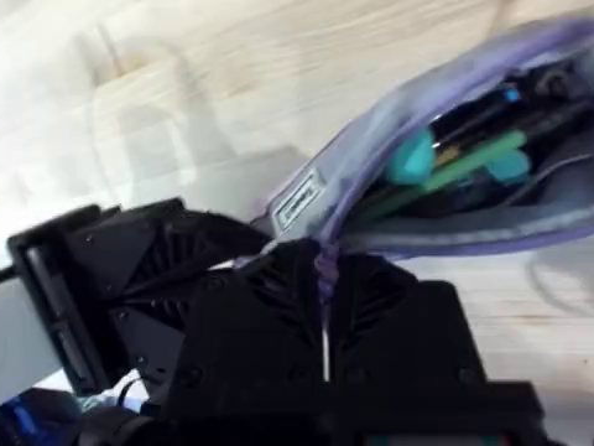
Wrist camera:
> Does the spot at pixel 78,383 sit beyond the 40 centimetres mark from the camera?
Nope
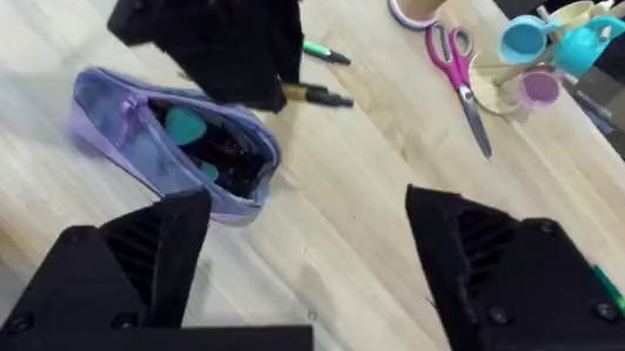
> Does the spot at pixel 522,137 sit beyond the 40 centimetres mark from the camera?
Yep
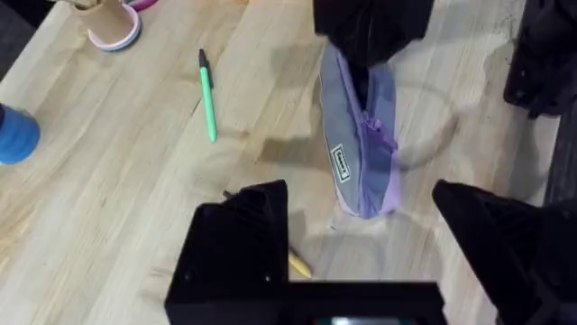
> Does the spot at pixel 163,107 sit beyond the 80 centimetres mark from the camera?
Nope
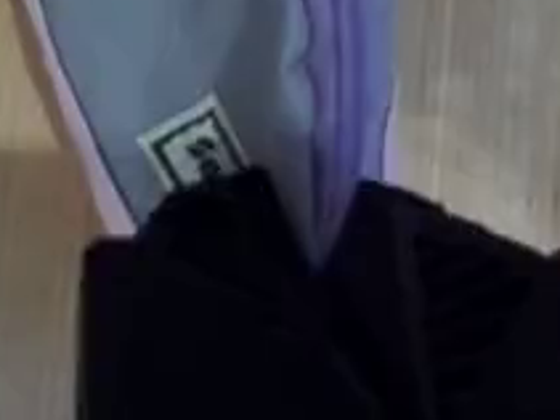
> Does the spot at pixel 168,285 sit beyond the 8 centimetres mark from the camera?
Yep
